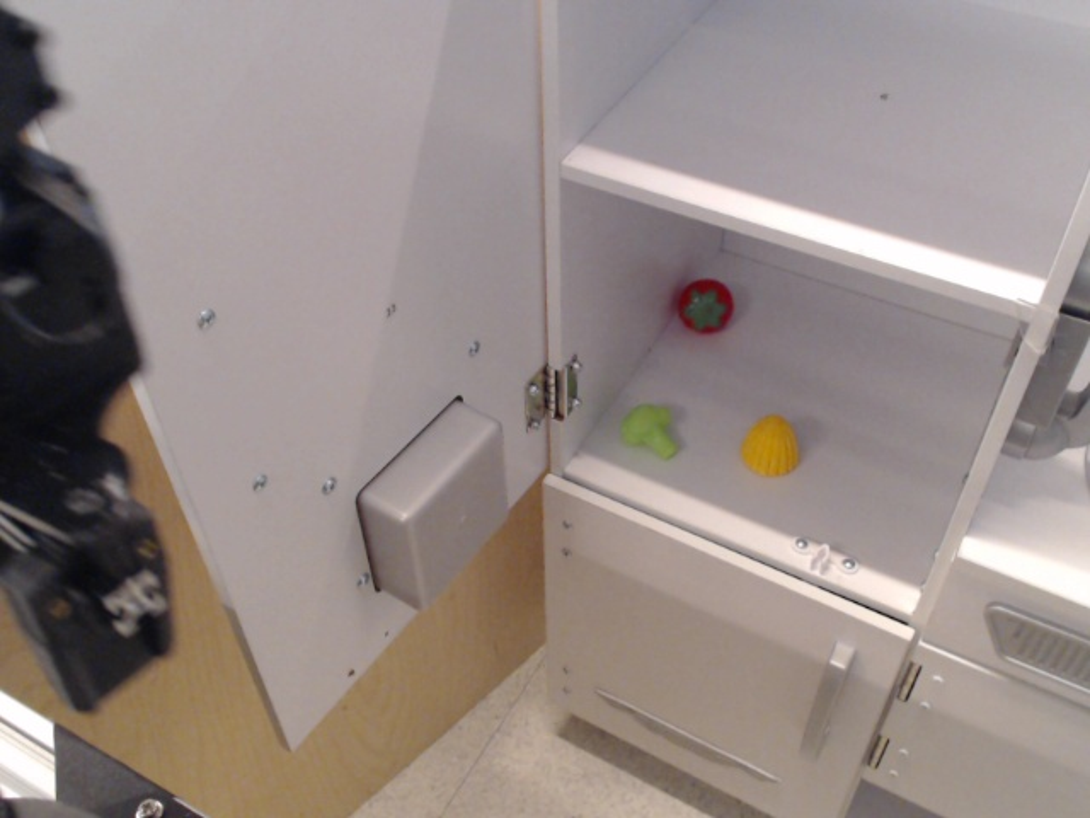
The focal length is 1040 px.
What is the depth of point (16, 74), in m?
0.18
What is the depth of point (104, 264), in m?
0.21
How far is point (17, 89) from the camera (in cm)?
18.6
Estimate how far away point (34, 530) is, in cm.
20.0
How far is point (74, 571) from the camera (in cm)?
20.0
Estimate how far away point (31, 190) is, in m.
0.19
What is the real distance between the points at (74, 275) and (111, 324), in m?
0.01
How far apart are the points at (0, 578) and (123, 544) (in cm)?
2.2
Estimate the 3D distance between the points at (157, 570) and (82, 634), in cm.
1.9
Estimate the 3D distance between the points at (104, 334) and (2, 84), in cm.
5.3
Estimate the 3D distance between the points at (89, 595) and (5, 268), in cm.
6.3
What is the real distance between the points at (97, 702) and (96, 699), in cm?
0.2
